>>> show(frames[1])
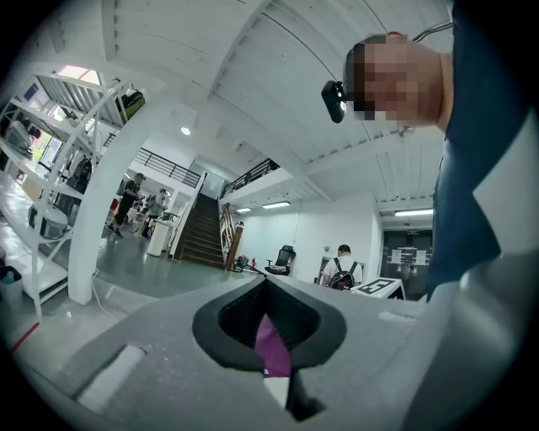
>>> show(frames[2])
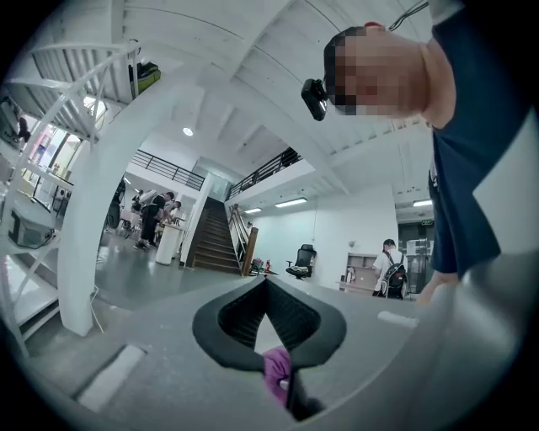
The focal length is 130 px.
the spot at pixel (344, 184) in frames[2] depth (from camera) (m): 2.54
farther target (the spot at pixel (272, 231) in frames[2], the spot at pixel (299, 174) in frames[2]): spot at pixel (272, 231) in frames[2]
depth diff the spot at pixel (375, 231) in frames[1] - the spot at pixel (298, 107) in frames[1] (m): 1.01
